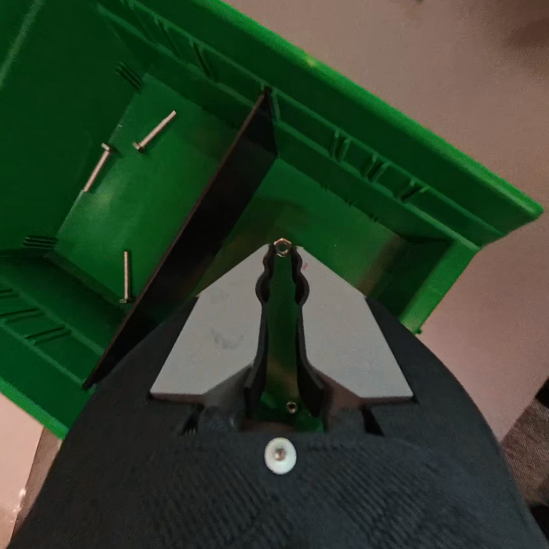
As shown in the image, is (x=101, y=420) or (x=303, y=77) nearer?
(x=101, y=420)

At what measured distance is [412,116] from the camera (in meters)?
0.20

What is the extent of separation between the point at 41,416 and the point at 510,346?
1.014 feet

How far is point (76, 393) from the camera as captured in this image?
15.5cm

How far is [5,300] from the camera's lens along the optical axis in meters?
0.18

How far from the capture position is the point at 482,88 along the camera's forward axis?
0.627 ft

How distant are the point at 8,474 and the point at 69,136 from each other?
318 millimetres

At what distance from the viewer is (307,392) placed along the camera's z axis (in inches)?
2.94

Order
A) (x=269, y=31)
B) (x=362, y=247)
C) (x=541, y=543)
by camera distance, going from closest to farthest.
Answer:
(x=541, y=543), (x=269, y=31), (x=362, y=247)

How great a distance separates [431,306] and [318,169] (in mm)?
117

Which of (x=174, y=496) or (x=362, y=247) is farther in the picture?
(x=362, y=247)

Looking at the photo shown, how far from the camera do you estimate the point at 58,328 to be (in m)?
0.18

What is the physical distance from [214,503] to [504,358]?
0.25 m

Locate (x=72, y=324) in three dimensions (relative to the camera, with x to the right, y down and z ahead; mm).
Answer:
(-141, 35, 192)

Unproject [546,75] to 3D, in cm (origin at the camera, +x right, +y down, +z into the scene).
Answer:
(20.1, -14.7, 18.5)

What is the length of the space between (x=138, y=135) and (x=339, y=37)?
18.0 cm

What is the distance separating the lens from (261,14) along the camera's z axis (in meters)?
0.21

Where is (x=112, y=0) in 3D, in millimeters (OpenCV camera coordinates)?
(-94, -160, 156)

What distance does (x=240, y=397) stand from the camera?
72 millimetres

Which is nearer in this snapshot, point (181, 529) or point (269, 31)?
point (181, 529)

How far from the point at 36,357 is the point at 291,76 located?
207 mm

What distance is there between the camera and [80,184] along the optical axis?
0.23 meters

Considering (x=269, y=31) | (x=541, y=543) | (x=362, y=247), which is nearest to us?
(x=541, y=543)
